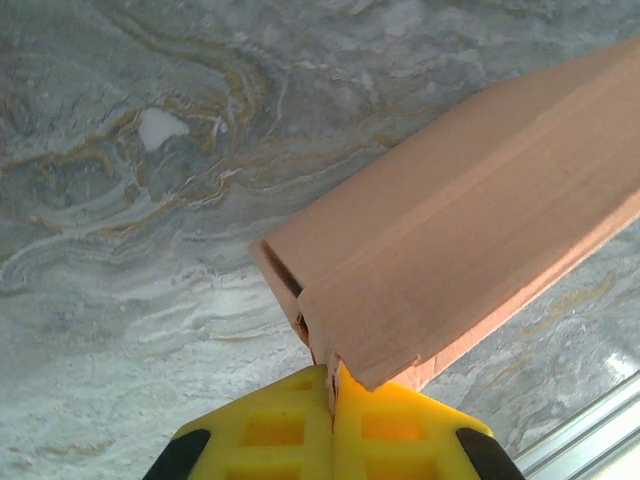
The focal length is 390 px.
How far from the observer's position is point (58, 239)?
0.593 feet

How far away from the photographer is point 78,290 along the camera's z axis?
18.7 cm

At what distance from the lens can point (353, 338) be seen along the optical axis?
0.260 ft

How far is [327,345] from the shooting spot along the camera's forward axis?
8.2 cm

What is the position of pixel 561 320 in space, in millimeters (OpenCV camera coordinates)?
(158, 53, 259)

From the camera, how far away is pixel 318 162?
0.203m

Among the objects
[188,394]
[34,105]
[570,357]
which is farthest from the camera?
[570,357]

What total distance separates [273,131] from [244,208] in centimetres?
4.1

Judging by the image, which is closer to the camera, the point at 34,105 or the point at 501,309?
the point at 501,309

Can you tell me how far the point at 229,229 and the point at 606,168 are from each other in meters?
0.157

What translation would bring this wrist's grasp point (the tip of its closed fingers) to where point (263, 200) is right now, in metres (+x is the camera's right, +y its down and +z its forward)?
(-0.032, -0.055, 0.107)

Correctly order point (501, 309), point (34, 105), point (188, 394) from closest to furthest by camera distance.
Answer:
point (501, 309) → point (34, 105) → point (188, 394)

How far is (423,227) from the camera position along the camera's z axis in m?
0.099

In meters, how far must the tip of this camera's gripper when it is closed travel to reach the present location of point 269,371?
0.133

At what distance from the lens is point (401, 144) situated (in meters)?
0.202

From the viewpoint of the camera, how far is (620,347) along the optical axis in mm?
276

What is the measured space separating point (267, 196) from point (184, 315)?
0.074m

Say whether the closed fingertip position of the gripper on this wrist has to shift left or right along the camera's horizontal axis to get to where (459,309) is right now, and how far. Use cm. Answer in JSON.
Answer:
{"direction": "right", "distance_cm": 2.6}

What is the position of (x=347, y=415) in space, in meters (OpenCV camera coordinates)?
(0.004, 0.030, 0.067)

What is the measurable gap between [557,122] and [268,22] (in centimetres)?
14.0

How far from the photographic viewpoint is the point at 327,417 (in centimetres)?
6.6

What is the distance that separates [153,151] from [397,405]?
16.4 centimetres

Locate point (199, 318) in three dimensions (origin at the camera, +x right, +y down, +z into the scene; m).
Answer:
(-0.065, 0.040, 0.203)

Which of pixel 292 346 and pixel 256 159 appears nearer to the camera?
pixel 256 159

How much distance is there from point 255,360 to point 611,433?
0.877 ft

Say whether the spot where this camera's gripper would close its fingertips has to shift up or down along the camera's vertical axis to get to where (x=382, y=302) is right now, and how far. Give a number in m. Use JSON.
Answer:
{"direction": "up", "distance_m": 0.022}
